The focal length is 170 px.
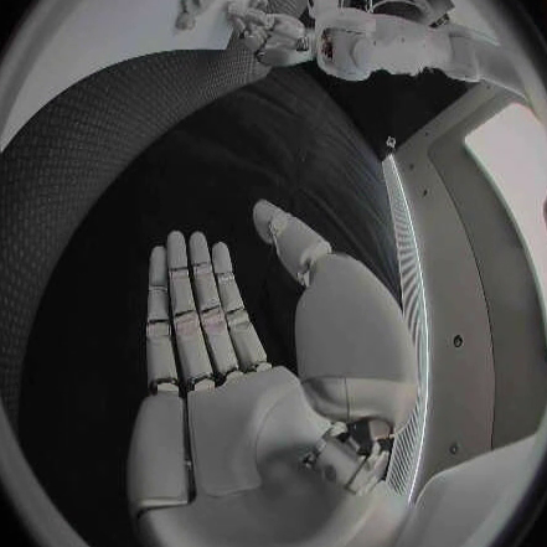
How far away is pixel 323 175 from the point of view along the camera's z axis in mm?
1168

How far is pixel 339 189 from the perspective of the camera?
4.129 feet

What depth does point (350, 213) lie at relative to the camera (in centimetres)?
127.3

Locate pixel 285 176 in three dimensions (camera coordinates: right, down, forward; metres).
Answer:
(0.075, -0.464, 0.936)

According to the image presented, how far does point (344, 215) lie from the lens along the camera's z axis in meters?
1.21

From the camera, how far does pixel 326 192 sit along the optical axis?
113.9 cm

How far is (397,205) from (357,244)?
1.51 metres

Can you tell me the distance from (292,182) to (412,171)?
2467 millimetres

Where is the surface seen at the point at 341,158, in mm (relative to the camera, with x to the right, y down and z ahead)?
(684, -925, 1444)

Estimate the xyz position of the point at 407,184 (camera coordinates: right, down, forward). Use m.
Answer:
(2.125, -1.133, 2.005)

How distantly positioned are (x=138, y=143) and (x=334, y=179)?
53.76 inches

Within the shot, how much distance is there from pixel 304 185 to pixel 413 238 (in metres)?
1.90

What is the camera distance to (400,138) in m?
2.09

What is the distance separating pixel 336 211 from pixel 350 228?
0.560 ft

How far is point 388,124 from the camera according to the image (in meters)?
2.00

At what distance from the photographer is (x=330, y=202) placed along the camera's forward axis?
3.734ft

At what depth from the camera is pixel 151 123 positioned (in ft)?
0.63

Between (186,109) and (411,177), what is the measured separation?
9.989 feet
